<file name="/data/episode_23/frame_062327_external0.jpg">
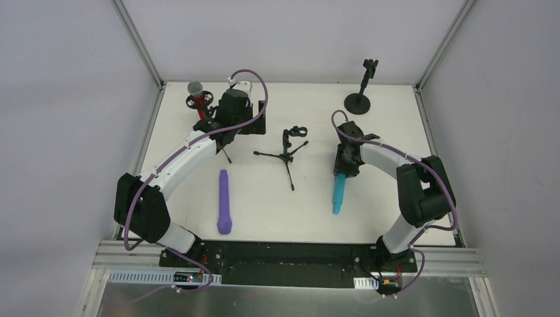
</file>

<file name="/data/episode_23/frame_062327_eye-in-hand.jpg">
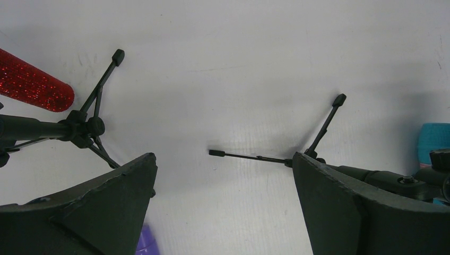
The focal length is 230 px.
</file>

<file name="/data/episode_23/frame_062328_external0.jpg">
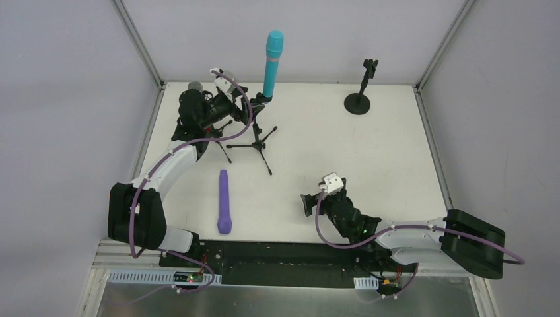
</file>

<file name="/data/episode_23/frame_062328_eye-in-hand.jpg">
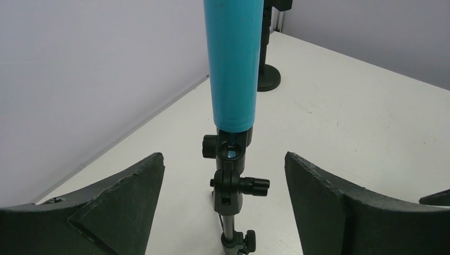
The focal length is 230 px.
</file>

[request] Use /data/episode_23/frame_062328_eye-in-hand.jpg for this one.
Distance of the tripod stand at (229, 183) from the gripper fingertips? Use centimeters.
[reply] It measures 3.2 cm.
